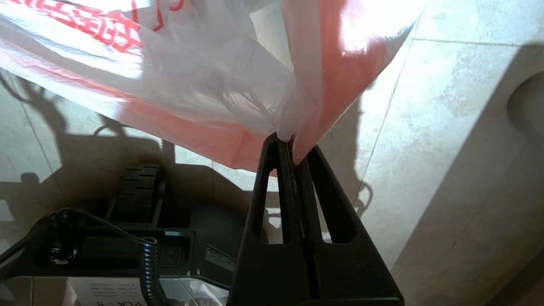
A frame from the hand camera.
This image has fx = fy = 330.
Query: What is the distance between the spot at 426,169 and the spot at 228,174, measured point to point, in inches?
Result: 15.9 in.
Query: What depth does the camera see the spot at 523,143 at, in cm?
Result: 65.1 cm.
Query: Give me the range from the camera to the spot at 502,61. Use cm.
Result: 53.2 cm.
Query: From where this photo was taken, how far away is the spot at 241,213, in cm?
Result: 71.9 cm.
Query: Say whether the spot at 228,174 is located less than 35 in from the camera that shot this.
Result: Yes.
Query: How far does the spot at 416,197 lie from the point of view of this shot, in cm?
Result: 73.2 cm.
